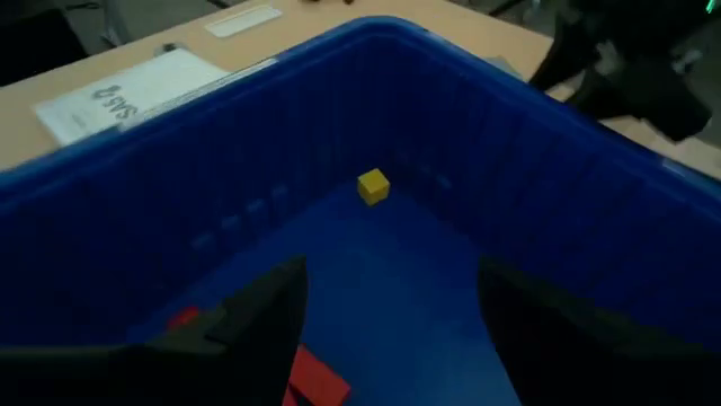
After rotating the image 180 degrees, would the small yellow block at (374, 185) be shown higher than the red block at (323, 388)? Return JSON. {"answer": "no"}
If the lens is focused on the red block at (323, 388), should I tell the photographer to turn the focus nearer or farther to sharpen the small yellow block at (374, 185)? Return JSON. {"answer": "farther"}
